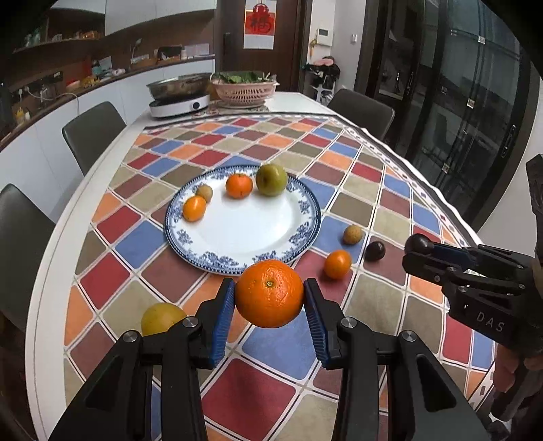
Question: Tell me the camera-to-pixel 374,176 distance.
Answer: Looks like 0.400 meters.

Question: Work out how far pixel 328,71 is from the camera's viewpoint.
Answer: The camera is 1.565 meters from pixel 328,71.

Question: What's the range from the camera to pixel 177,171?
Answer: Close to 0.371 meters.

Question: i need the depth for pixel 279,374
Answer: Pixel 279,374 sits about 0.157 meters away.

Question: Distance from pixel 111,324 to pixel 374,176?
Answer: They're about 0.518 meters apart.

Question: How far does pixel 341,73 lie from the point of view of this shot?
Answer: 1.589 meters.

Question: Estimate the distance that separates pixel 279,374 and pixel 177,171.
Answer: About 0.378 meters, straight-line.

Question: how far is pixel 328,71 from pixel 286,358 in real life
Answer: Approximately 2.269 meters.

